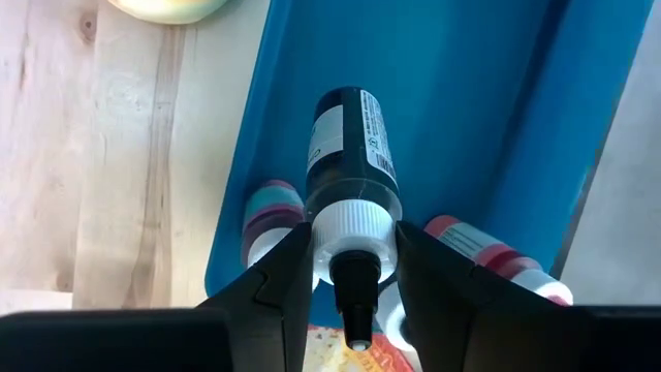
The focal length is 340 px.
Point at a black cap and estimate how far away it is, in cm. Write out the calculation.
Position in the image: (354, 264)
Endpoints: (355, 250), (355, 349)
Span in the image = 349 − 250 = 99 px
Physical span ≈ 2.6 cm
Depth = focal length × physical span ÷ span in the image = 340 × 2.6 ÷ 99 = 8.9 cm
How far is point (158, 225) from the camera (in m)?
0.208
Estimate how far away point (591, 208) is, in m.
1.379
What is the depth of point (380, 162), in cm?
12.1
